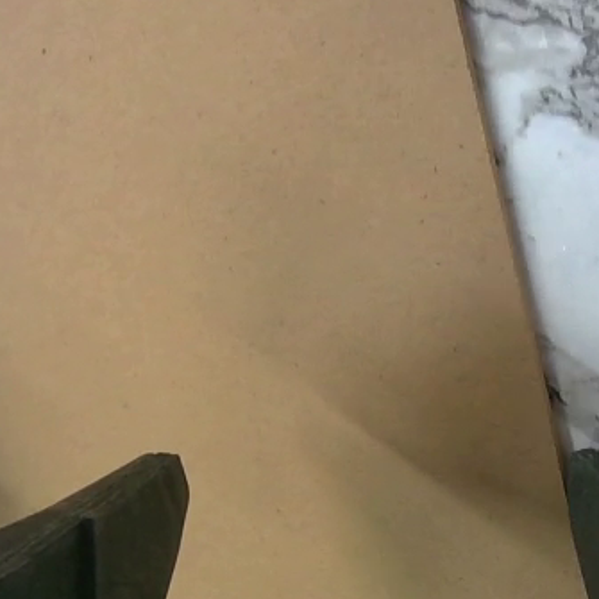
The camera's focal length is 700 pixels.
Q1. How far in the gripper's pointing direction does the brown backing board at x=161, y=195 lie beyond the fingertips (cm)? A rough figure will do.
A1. 8

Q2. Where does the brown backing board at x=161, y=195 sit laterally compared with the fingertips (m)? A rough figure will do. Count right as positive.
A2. -0.06

